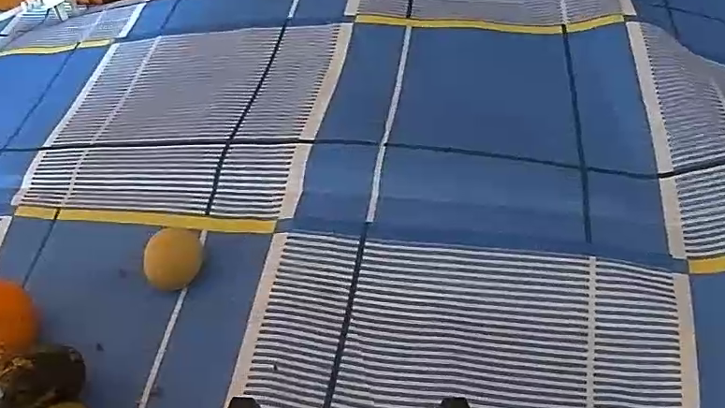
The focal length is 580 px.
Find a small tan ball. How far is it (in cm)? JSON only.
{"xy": [174, 254], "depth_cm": 23.9}
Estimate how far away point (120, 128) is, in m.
0.31
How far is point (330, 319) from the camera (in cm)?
22.6
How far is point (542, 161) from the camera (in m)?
0.25
